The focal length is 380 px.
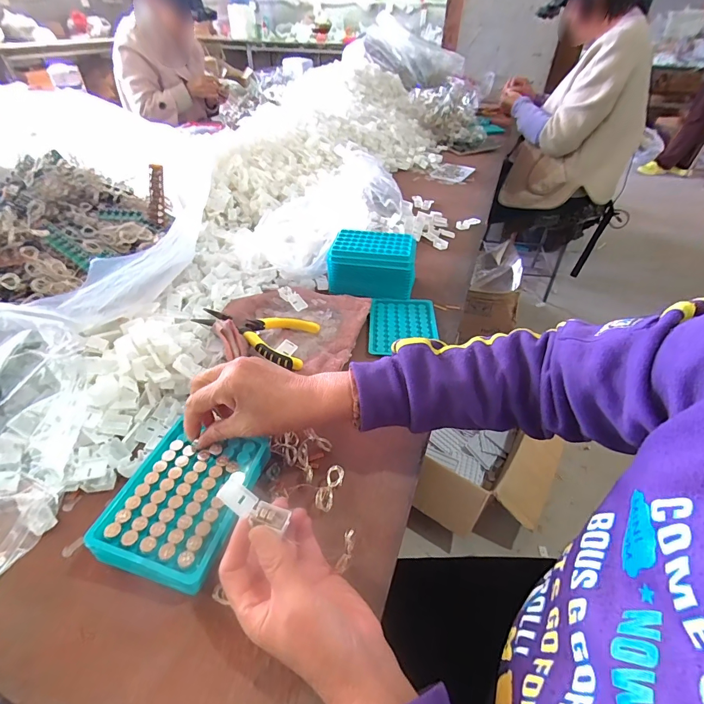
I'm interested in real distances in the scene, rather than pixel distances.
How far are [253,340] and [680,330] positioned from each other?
41.3cm

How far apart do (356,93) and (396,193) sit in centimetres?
70.2

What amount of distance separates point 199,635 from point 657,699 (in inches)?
10.93

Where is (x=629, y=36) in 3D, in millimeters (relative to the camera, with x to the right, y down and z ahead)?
(1060, -1205, 1466)

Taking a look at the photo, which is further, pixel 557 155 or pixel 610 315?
pixel 610 315

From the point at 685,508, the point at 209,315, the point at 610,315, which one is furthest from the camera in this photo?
the point at 610,315

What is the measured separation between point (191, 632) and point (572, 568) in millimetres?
276

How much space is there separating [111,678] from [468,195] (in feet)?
3.603

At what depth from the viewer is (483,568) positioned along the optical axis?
515 mm

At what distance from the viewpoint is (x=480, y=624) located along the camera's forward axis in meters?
0.486

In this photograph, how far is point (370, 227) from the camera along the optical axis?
2.493 ft

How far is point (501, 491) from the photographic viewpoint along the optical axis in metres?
0.973

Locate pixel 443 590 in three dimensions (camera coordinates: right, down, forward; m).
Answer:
(0.121, 0.316, 0.510)

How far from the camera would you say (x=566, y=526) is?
3.590 ft

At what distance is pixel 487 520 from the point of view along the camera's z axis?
3.472 feet

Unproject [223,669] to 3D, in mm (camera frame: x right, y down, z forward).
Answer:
(-90, 221, 268)

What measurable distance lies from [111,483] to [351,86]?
132.1 centimetres

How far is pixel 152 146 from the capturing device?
2.821 feet

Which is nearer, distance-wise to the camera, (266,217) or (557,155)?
(266,217)

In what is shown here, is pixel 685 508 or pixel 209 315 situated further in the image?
pixel 209 315

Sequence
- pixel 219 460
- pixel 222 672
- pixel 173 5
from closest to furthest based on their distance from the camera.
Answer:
1. pixel 222 672
2. pixel 219 460
3. pixel 173 5

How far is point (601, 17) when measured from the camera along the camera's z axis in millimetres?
1605

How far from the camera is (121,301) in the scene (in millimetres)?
425
